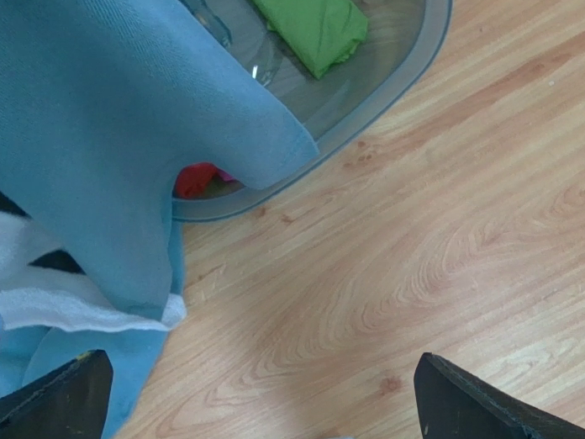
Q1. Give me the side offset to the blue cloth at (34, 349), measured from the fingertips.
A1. To line the gripper up with the blue cloth at (34, 349), it needs to move 0.161 m left.

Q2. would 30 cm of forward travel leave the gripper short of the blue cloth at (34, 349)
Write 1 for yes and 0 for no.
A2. 0

